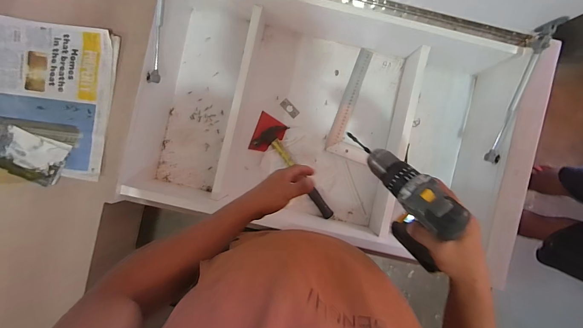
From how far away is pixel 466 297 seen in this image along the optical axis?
15.46 inches

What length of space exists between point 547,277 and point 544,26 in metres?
0.94

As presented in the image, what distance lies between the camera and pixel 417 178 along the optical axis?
15.50 inches

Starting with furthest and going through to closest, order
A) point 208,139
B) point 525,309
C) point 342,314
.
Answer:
point 525,309
point 208,139
point 342,314

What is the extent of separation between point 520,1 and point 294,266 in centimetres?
71.6

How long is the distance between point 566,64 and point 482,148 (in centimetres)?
124.0

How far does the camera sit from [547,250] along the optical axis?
0.89 metres

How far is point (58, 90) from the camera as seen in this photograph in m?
0.61

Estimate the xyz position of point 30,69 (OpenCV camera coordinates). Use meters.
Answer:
(-0.551, -0.199, 0.611)

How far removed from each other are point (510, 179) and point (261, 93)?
2.066ft

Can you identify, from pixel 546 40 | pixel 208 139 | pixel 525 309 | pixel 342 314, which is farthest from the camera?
pixel 525 309

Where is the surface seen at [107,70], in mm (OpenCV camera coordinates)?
(-388, -198, 613)

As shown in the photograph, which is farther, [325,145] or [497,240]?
[325,145]

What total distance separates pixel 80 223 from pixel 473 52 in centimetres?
110.7

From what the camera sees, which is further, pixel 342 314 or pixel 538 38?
pixel 538 38

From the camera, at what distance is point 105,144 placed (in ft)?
2.03

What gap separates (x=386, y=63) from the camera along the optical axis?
757 millimetres

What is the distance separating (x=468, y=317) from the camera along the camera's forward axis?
1.296 feet

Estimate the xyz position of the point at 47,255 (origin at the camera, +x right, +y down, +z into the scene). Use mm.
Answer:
(-550, 207, 656)

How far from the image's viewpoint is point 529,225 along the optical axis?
100.6 centimetres

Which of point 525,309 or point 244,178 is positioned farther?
point 525,309

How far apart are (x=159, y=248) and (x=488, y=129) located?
0.76 metres

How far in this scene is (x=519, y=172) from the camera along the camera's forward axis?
63.4 centimetres
